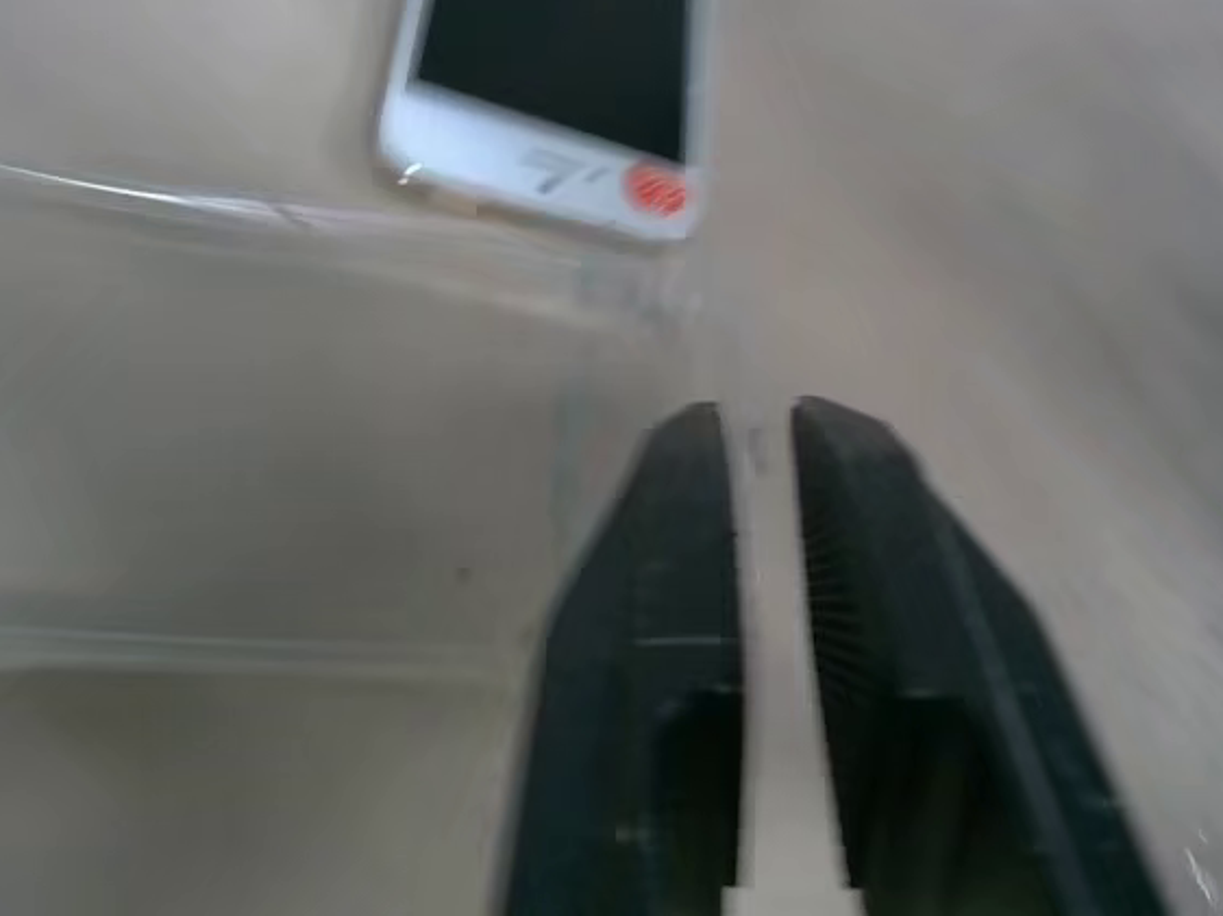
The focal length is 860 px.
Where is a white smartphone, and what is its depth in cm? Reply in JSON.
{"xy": [495, 83], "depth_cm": 14.0}
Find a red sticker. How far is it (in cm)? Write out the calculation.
Pixel: (658, 192)
Opposite edges: (625, 182), (686, 200)
Span in the image = sqrt((686 - 625)^2 + (200 - 182)^2) = 64 px
True span ≈ 1.1 cm
Depth = focal length * true span / span in the image = 860 * 1.1 / 64 = 14.8 cm
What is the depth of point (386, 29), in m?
0.141
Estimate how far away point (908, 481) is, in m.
0.075
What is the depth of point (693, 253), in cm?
15.0
